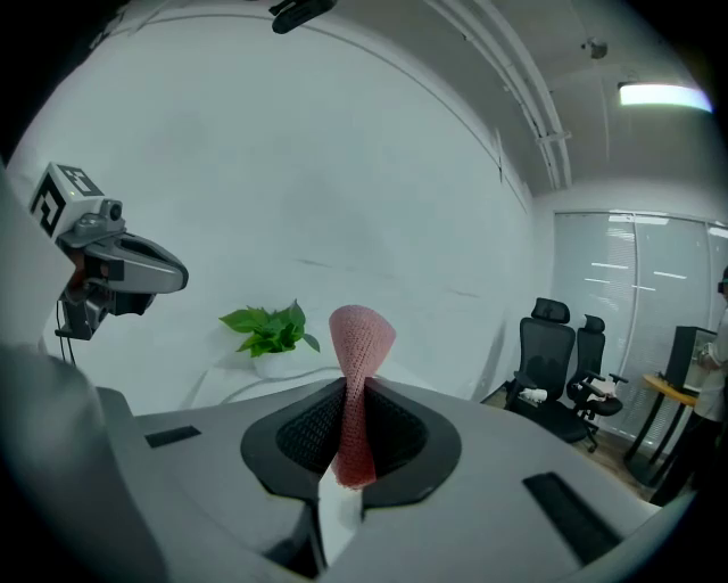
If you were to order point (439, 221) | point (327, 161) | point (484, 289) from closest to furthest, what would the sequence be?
point (327, 161) → point (439, 221) → point (484, 289)

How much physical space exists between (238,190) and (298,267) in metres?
0.259

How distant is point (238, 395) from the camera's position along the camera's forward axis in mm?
288

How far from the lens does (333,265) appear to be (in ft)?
1.605

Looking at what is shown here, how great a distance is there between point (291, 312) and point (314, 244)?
7.69 inches

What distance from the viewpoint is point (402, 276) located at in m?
0.611

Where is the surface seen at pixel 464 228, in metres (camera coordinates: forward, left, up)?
(0.767, -0.509, 0.329)

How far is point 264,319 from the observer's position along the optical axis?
370mm

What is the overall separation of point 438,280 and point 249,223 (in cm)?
71.2

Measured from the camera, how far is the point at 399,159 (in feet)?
1.782

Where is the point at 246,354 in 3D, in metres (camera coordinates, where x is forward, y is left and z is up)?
(0.396, 0.319, -0.166)

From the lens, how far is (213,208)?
1.040 ft

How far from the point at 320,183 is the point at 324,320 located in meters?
0.399

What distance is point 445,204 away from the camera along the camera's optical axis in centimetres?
68.1

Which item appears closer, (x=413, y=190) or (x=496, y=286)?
(x=413, y=190)

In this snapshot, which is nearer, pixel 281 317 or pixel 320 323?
pixel 281 317

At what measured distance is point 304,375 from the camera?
1.432 feet

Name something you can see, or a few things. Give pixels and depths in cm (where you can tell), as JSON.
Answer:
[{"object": "plant", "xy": [270, 326], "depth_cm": 35.3}, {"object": "cloth", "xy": [357, 375]}]
